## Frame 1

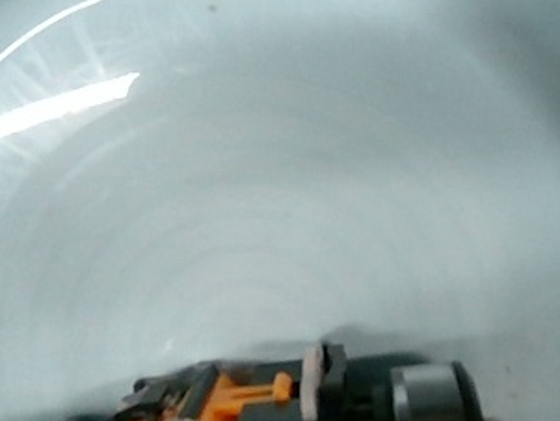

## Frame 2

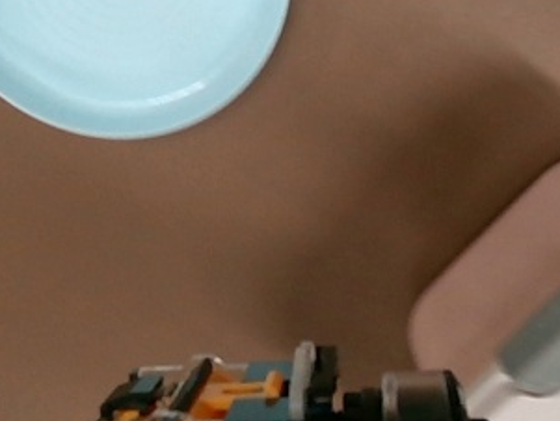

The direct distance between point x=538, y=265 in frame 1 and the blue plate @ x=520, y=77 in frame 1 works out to 38 millimetres.
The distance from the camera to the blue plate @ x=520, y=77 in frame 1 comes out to 134 millimetres.
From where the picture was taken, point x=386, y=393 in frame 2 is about 130 millimetres away.
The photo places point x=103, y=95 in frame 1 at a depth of 141 millimetres.
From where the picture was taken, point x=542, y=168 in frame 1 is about 137 millimetres away.
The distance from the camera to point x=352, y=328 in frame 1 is 146 millimetres.
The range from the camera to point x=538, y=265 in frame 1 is 141 millimetres.
